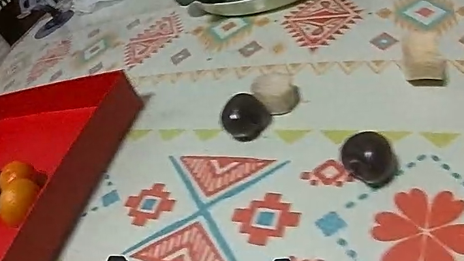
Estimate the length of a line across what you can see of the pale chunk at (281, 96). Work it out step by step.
Real size ~ 3.1 cm
Endpoints: (260, 75), (294, 109)
Size in the image = sqrt((294 - 260)**2 + (109 - 75)**2) = 48 px
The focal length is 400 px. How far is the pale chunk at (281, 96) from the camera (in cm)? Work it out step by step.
Distance = focal length * real size / size in the image = 400 * 3.1 / 48 = 25.8 cm
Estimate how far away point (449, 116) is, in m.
0.204
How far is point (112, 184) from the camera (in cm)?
28.3
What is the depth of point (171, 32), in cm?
41.5
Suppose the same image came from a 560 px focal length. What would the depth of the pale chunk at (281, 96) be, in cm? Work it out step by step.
Distance = focal length * real size / size in the image = 560 * 3.1 / 48 = 36.2 cm
